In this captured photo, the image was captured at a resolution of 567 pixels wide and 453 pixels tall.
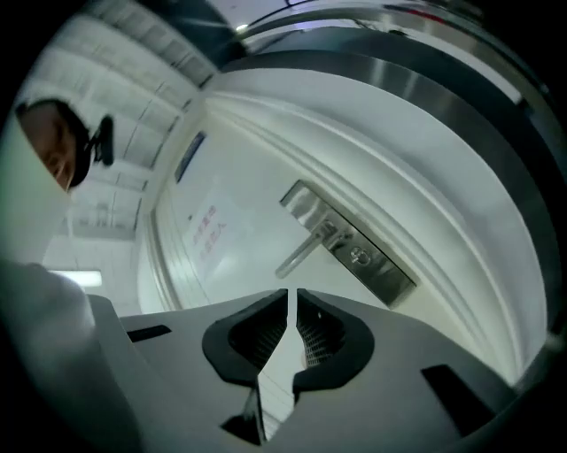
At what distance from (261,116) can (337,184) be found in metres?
0.287

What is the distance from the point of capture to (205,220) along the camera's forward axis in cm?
41.2

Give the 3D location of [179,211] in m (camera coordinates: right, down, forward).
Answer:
(-0.475, -0.058, 0.507)

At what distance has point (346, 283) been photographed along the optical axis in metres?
0.226

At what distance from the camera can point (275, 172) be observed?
0.315 meters

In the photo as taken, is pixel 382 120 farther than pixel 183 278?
No

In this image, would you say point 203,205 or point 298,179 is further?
point 203,205

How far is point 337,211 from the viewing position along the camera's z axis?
0.243 m

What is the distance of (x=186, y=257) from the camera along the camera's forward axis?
1.460ft

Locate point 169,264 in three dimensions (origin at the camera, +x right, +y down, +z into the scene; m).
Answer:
(-0.564, 0.196, 0.517)

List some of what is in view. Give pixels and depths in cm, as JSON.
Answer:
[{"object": "round cylinder", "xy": [362, 256], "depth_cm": 21.3}]

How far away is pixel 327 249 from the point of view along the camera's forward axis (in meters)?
0.244

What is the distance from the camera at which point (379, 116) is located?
0.187 m

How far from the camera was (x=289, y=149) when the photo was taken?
0.884 feet

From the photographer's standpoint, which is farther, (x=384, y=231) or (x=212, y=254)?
(x=212, y=254)

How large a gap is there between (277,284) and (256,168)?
0.300m

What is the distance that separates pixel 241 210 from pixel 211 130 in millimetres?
472

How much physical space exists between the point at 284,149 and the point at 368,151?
0.566 ft
